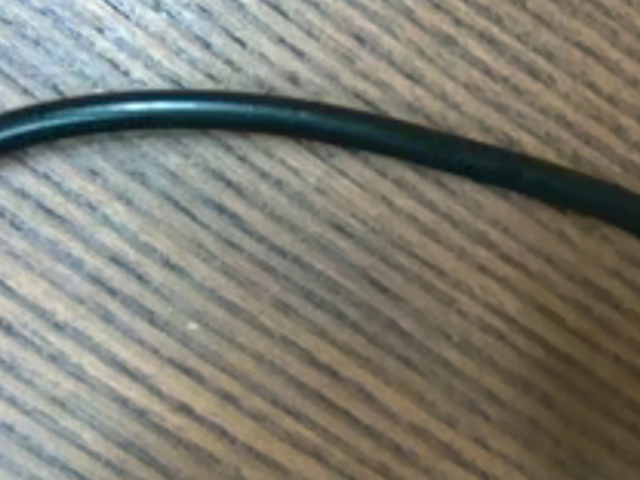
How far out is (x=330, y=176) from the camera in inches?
3.76

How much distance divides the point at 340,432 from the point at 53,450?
2.8cm

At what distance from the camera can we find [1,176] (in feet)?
0.330

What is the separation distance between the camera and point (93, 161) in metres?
0.099

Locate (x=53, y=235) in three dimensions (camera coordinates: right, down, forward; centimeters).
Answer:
(-2.4, 0.0, 10.0)

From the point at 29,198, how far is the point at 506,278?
45mm

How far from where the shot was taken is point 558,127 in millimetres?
92

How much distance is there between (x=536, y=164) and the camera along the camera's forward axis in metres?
0.091

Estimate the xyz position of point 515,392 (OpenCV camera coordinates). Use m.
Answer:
(0.019, 0.015, 0.094)

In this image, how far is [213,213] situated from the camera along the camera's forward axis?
0.320 ft

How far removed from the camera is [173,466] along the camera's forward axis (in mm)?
100

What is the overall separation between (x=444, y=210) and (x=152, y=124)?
0.091 feet

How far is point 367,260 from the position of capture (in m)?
0.095

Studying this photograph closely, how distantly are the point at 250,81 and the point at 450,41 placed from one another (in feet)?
0.061

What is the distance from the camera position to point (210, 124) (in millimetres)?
96

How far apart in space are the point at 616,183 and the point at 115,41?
0.048 metres

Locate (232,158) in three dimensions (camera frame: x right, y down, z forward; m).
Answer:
(-0.007, -0.007, 0.097)
